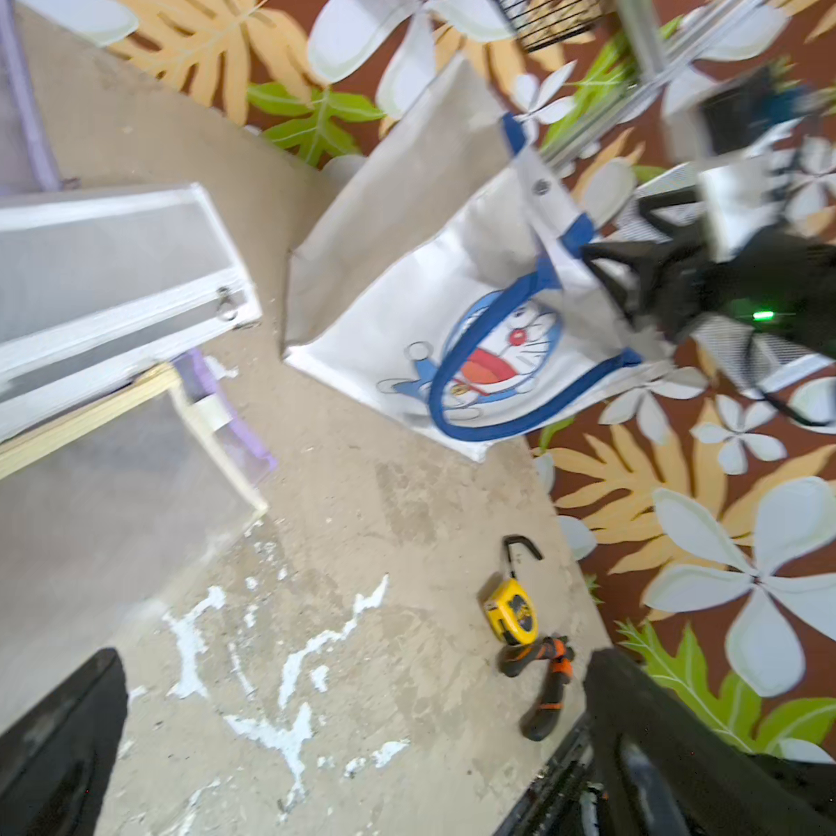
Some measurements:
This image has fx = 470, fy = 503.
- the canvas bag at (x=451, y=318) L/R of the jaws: right
